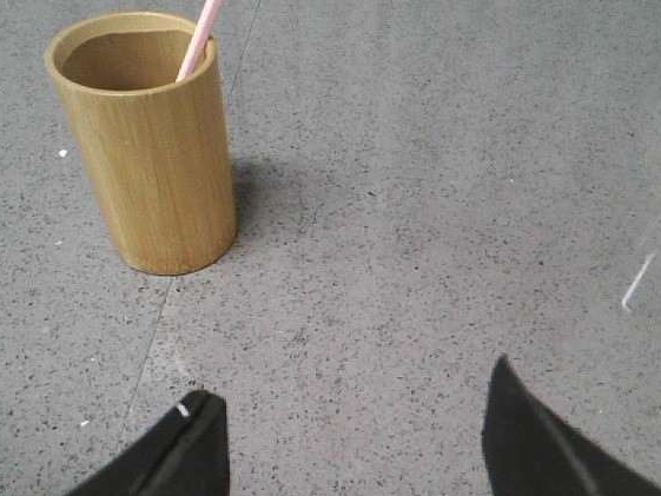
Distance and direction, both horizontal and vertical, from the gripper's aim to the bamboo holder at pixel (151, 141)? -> 4 in left and 1 in up
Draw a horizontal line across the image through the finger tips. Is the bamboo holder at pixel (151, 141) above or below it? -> Above
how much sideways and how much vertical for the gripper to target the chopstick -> 3 in left and 3 in up
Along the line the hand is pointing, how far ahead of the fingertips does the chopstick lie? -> About 9 in
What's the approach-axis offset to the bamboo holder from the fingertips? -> About 8 in
